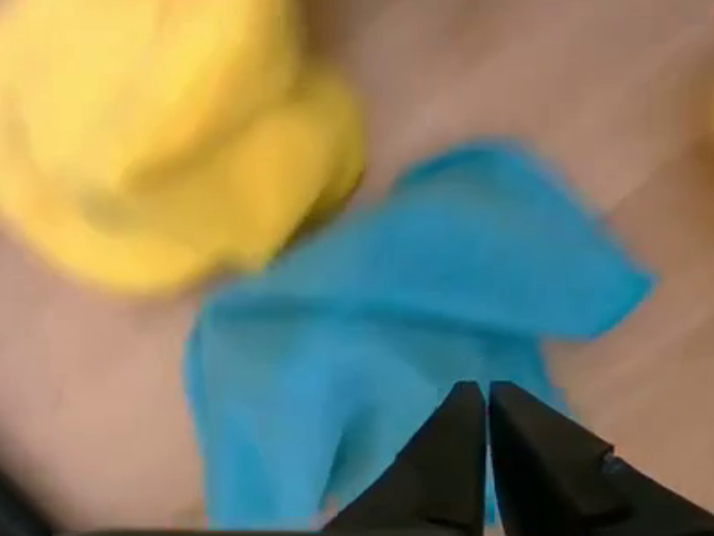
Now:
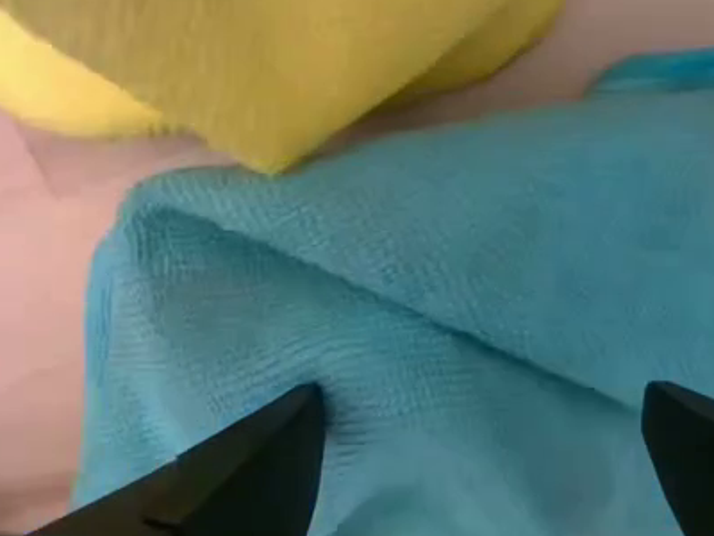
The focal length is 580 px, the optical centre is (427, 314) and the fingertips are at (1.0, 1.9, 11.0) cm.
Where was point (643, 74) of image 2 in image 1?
[413, 169]
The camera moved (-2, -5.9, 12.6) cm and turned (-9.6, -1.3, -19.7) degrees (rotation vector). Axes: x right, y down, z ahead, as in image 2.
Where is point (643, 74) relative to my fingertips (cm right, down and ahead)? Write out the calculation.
Same point in image 1: (413, 169)
Lens distortion: small
Corrected for the turn = (413, 169) rotated by (9.6, 1.3, 19.7) degrees = (495, 68)
Shift in x = 495 - 643 = -148 px
Pixels from centre = 495 - 427 = 68 px
Depth = (focal length × move right - pixels from centre × move ahead) / shift = (580 × (-2) - 68 × 12.6) / (-148) = (-1160 - 856.8) / (-148) = -2016.8 / (-148) = 13.6 cm
Right of the camera = (x - centre x) × depth / focal length = (643 - 427) × 13.6 / 580 = 5.1 cm
Down from the camera = (y - centre y) × depth / focal length = (74 - 314) × 13.6 / 580 = -5.6 cm
From the fingertips = (right, down, depth) - fingertips = (5.1, -5.6, 13.6) - (1.0, 1.9, 11.0) = (4.1, -7.5, 2.6) cm
Between the fingers? no
